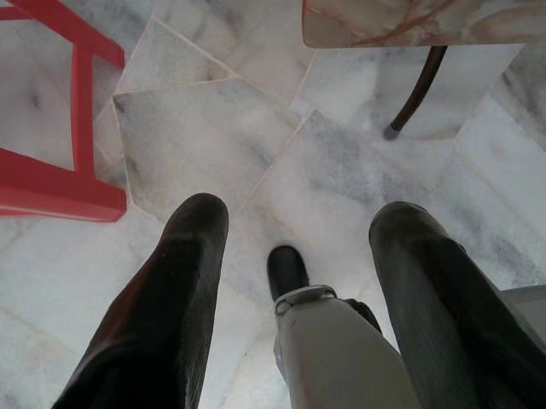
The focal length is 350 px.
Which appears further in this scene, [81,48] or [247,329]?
[247,329]

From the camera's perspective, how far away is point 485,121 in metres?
0.658

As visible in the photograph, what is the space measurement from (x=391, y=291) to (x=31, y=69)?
0.798 metres

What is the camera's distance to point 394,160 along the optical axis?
654 millimetres

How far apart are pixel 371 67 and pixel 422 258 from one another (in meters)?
0.661

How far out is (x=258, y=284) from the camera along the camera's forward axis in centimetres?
64.3

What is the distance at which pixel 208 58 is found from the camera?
0.657 m

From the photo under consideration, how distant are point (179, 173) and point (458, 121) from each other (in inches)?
21.22

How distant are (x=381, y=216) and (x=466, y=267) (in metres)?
0.035

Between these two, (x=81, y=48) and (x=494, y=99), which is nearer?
(x=81, y=48)

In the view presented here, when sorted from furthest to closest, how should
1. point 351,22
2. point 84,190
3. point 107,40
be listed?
1. point 107,40
2. point 84,190
3. point 351,22

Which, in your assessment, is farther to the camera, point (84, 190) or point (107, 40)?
point (107, 40)

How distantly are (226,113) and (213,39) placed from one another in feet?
0.480

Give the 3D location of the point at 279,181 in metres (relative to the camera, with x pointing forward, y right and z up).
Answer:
(0.651, 0.007, 0.043)

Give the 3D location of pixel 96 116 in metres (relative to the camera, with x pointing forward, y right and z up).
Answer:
(0.651, -0.338, 0.168)

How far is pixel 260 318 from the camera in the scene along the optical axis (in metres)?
0.640

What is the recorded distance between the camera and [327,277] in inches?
25.39

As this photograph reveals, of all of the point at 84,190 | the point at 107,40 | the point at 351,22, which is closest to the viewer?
the point at 351,22

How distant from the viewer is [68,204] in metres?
0.500

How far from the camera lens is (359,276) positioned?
646 millimetres

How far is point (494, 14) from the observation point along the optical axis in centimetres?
34.7

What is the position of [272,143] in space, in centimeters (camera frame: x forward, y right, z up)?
(65.3, -0.6, 11.6)

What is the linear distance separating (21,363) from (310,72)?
2.505ft
